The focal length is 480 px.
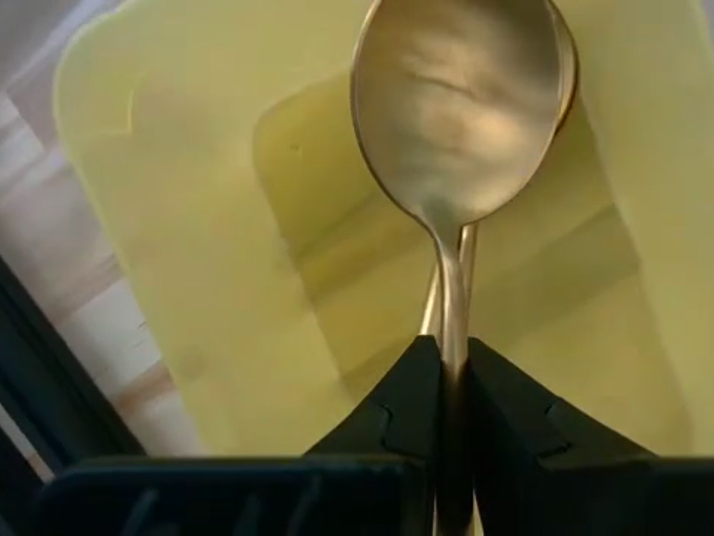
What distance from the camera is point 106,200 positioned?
0.19 meters

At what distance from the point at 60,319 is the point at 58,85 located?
90 millimetres

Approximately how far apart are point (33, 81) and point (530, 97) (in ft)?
0.60

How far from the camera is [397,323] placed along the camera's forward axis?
0.17 meters

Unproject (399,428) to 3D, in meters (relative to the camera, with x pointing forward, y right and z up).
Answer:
(0.064, 0.006, -0.021)

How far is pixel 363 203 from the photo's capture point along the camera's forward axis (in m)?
0.16

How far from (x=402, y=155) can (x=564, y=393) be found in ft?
0.36

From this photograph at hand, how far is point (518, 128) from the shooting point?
0.09m

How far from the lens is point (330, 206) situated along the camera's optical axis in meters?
0.17

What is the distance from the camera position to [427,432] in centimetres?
6.3

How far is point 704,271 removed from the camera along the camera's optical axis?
14.0 centimetres

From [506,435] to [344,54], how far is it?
5.22 inches

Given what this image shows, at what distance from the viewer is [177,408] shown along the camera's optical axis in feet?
0.65

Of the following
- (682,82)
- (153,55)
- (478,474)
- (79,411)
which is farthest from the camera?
(79,411)

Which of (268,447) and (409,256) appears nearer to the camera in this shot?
(409,256)

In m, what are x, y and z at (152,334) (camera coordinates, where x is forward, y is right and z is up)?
(0.195, -0.079, -0.026)

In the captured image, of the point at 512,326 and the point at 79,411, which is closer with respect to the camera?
the point at 512,326

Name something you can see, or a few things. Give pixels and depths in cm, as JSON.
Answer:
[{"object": "gold spoon", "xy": [463, 103], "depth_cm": 9.1}]
